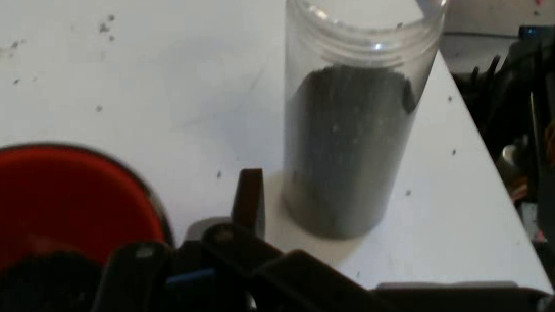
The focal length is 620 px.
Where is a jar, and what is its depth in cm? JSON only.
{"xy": [359, 91], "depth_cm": 23.8}
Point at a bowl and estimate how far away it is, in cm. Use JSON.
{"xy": [49, 213], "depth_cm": 34.4}
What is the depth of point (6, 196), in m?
0.332
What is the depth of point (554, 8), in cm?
124.3
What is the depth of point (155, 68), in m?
0.433
